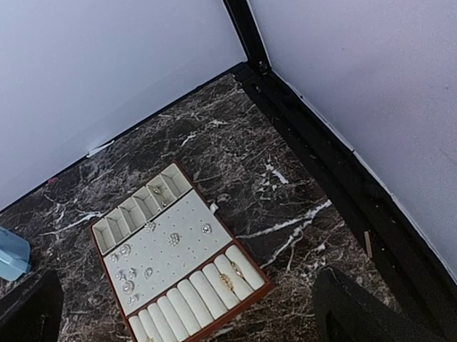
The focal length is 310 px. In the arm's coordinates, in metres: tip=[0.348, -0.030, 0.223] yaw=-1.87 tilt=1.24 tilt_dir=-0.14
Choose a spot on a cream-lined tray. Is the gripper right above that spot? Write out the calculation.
Cream-lined tray: pixel (181, 277)
Where the gripper would land: (284, 334)
Gap right in the image: about -0.096 m
Gap up in the image: about 0.071 m
Image right, in the arm's axes = (cos(yaw), sin(yaw)) = (cos(-1.87), sin(-1.87)) = (-0.295, -0.956)
Image up, in the arm's axes = (-sin(yaw), cos(yaw)) = (0.956, -0.295)
Move = gap right * image right + gap up * image up = -0.096 * (-0.295, -0.956) + 0.071 * (0.956, -0.295) = (0.096, 0.071) m
Target = tip + move = (0.348, -0.030) + (0.096, 0.071) = (0.444, 0.041) m
Length of the move = sqrt(0.096^2 + 0.071^2) = 0.119 m
Lined up (within 0.02 m)? 0.119 >= 0.02, so no
